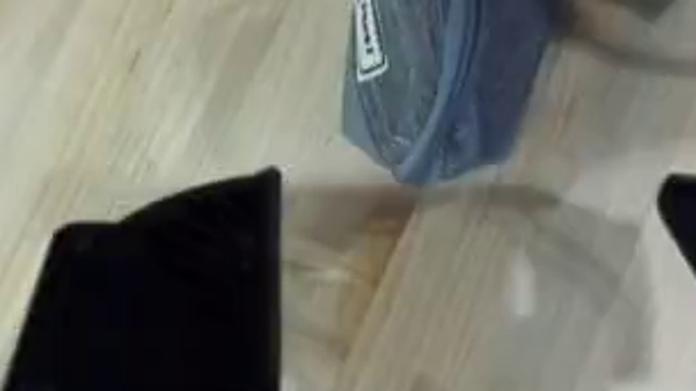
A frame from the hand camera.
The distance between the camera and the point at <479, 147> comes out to 33.9 cm.
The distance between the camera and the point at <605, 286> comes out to 37.0 cm.
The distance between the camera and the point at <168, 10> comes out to 38.3 cm.
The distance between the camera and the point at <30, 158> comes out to 37.8 cm.
